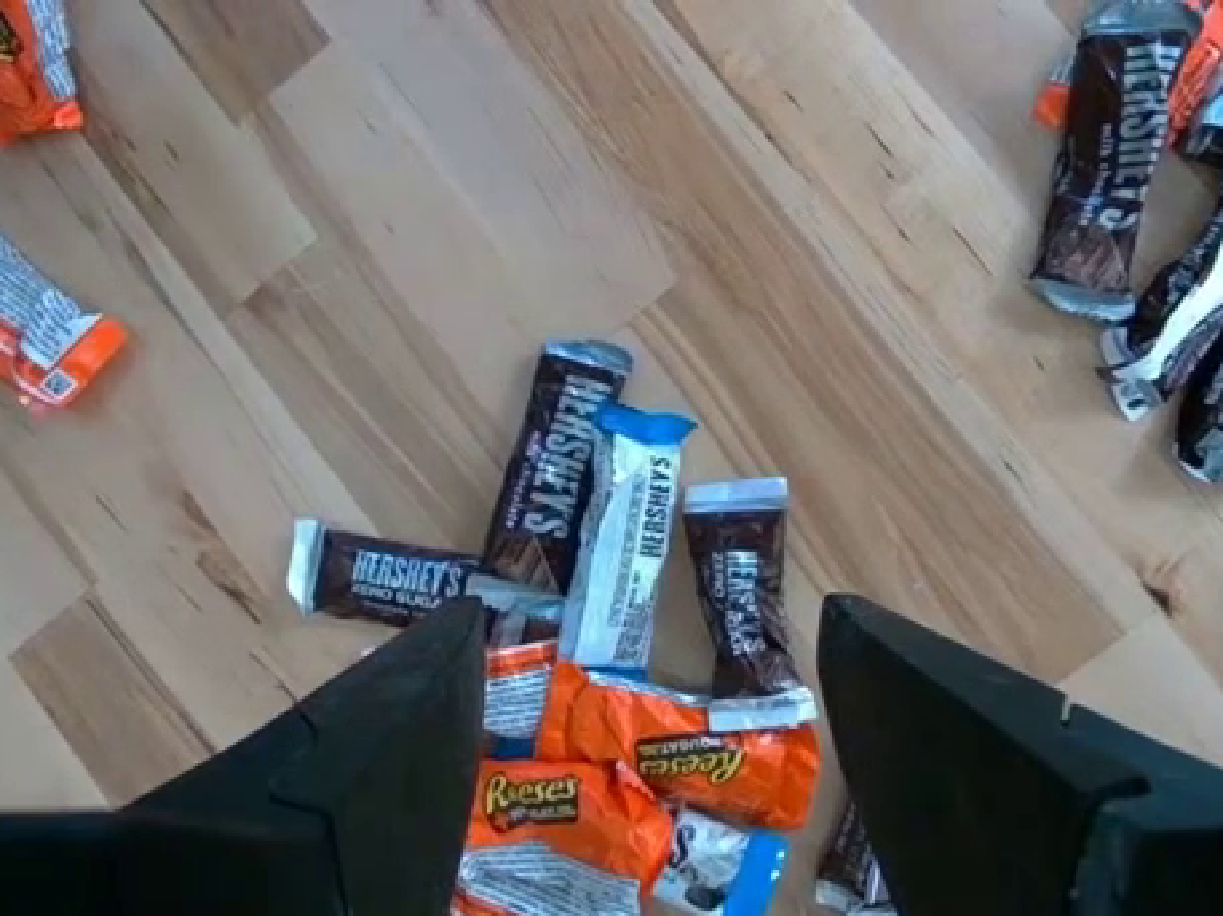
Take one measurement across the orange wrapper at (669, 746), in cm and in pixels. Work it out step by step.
Real size ≈ 8.5 cm
Endpoints: (543, 712), (814, 785)
Apparent size = √((814 - 543)² + (785 - 712)²) = 281 px
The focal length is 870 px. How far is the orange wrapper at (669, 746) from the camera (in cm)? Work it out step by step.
Distance from the camera = focal length · real size / apparent size = 870 · 8.5 / 281 = 26.3 cm
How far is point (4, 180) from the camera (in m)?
0.302
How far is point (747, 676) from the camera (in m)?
0.260
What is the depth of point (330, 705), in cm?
7.4
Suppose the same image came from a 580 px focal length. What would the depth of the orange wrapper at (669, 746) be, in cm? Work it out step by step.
Distance from the camera = focal length · real size / apparent size = 580 · 8.5 / 281 = 17.5 cm
